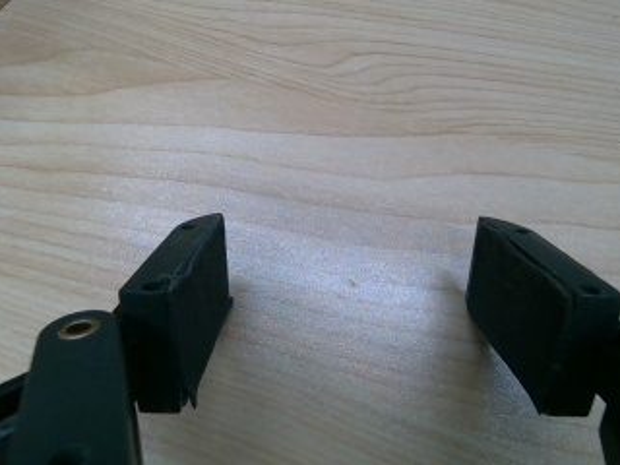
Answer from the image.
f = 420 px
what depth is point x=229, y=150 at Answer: Approximately 129 millimetres.
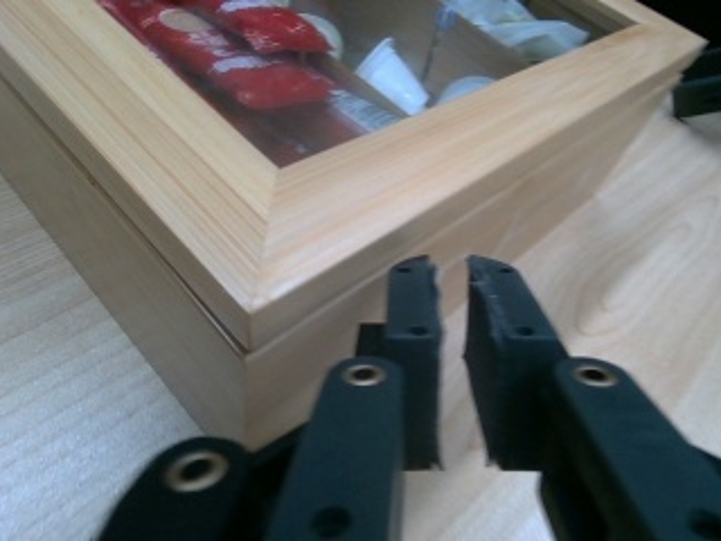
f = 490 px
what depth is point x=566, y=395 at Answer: Approximately 64 millimetres.
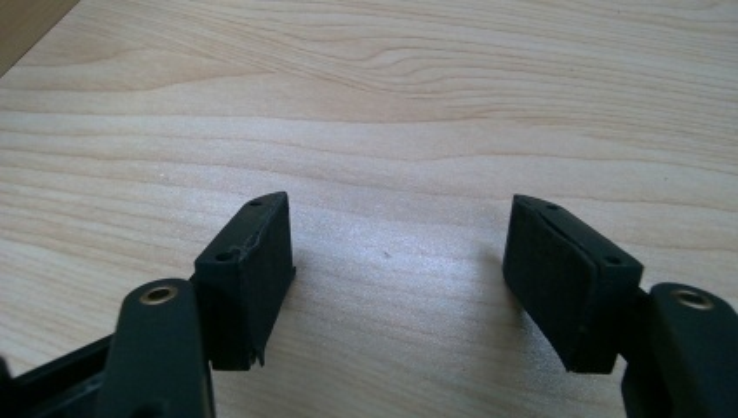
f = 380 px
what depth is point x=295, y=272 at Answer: Approximately 105 millimetres.
